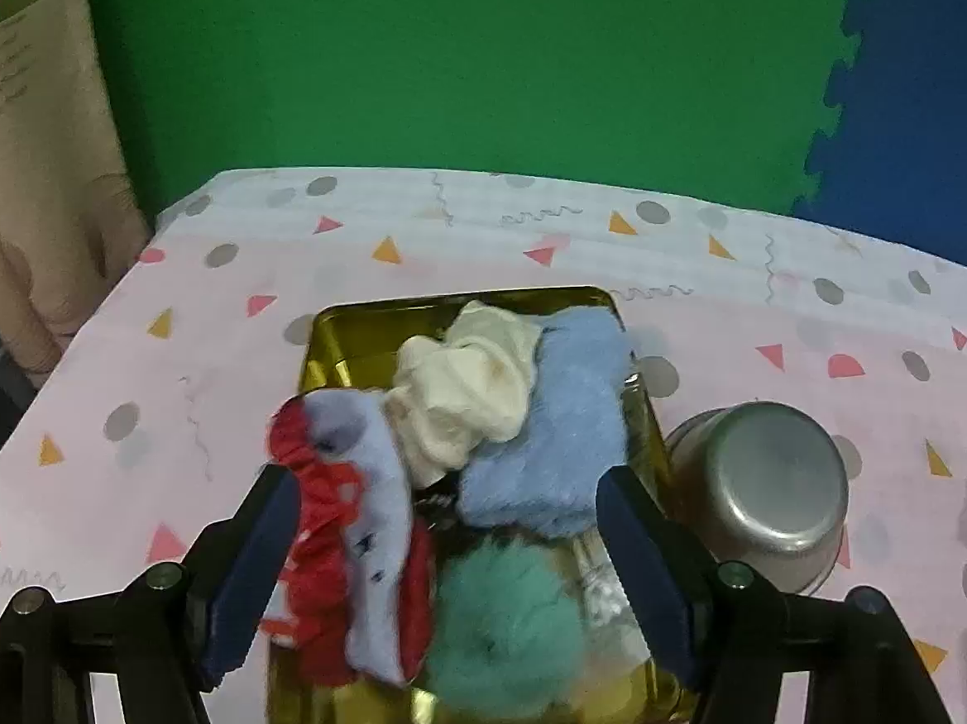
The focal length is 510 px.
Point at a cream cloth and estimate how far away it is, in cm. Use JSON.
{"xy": [464, 387], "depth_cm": 18.3}
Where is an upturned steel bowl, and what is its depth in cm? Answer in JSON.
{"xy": [762, 484], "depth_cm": 20.5}
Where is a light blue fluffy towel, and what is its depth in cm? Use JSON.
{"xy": [550, 431], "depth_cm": 18.1}
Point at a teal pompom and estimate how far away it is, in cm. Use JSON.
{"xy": [505, 631], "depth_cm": 15.6}
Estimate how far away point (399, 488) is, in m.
0.173
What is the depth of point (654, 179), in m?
0.433
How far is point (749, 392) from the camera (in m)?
0.288
